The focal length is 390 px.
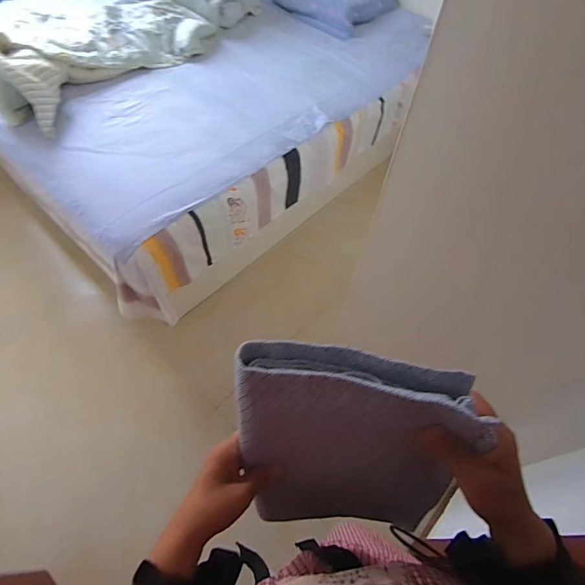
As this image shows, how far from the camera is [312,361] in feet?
1.159

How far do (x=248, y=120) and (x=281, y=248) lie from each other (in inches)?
23.98

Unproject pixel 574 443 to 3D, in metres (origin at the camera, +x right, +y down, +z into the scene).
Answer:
(0.537, 0.288, 0.744)

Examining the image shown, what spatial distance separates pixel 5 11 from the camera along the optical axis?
182.9 cm

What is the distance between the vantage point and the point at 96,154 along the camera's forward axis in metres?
1.410

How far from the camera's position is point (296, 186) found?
1.638 metres

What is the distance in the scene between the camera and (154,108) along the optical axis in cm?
156.1

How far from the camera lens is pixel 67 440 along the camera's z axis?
144.8 centimetres

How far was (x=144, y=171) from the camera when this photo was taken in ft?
4.488

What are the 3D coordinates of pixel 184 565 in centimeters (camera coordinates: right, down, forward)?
(-10.5, 26.5, 37.8)

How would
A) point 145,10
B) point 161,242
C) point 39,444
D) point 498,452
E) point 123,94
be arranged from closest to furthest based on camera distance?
point 498,452 → point 161,242 → point 39,444 → point 123,94 → point 145,10

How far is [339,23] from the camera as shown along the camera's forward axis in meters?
2.031

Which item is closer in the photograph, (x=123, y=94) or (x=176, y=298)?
(x=176, y=298)

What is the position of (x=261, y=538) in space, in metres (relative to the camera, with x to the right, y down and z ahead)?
(-0.082, 0.644, 1.022)

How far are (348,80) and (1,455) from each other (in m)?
2.025

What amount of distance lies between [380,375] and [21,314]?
1.683 m

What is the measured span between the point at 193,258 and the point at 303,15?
5.148ft

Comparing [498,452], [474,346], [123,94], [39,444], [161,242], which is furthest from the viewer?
[123,94]

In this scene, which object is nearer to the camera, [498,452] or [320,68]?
[498,452]

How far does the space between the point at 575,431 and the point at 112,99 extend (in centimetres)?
184.5

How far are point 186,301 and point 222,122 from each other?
2.362 ft

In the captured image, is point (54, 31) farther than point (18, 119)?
Yes

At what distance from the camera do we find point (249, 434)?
392 millimetres
